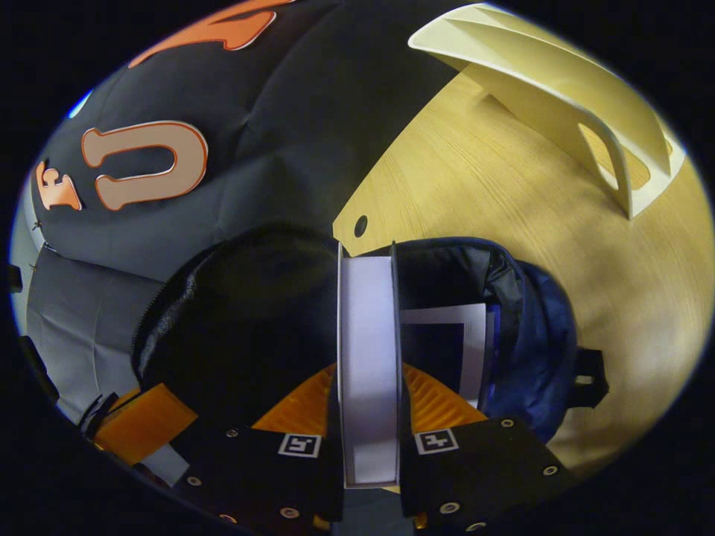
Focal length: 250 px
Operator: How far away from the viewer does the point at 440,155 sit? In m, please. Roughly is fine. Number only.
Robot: 0.34
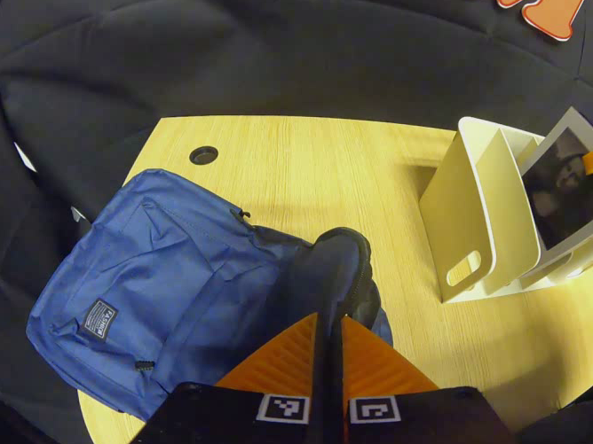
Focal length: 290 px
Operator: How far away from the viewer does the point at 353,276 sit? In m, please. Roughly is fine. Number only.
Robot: 0.16
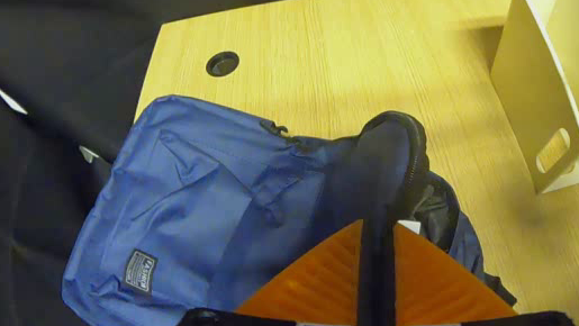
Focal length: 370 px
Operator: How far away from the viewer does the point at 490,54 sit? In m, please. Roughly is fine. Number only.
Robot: 0.46
